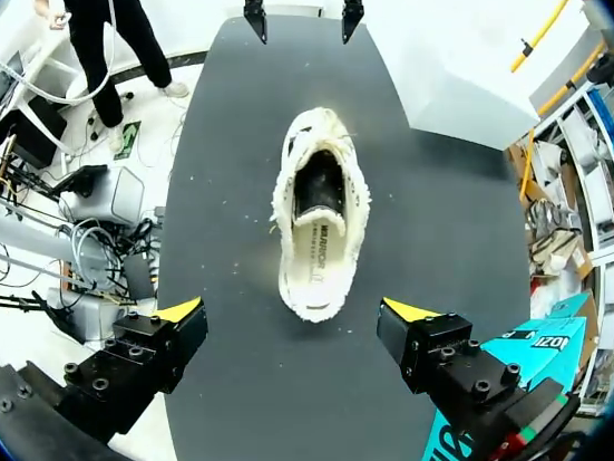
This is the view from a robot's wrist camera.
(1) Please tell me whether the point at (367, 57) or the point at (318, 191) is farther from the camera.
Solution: The point at (367, 57).
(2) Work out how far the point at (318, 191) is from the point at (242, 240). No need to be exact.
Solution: Roughly 12 cm.
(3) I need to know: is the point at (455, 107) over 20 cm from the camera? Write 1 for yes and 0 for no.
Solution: 1
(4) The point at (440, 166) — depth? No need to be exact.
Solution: Roughly 35 cm.
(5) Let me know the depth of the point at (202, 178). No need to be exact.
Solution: Roughly 30 cm.
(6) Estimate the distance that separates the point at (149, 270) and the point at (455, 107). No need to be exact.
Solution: Roughly 111 cm.
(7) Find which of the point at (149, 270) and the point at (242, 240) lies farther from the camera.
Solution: The point at (149, 270).
